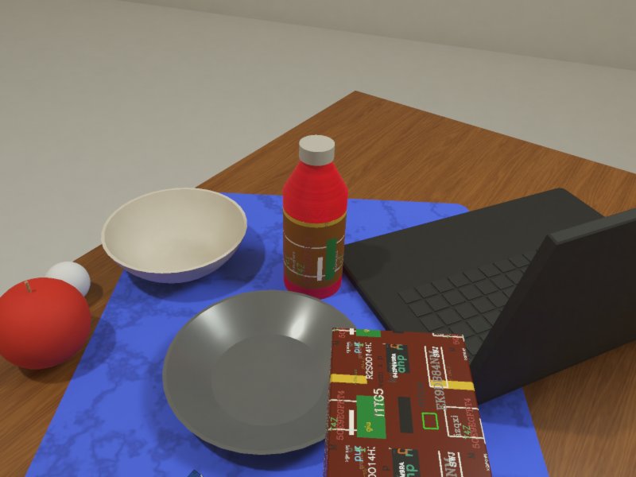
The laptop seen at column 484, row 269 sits 0.568 metres from the camera.
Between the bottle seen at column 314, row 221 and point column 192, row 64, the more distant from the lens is point column 192, row 64.
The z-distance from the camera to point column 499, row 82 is 2.563 metres.
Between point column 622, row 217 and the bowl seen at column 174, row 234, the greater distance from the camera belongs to the bowl seen at column 174, row 234.
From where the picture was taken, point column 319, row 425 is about 0.416 metres away.
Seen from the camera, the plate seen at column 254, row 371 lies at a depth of 0.469 metres.
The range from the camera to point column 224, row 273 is 0.570 metres.
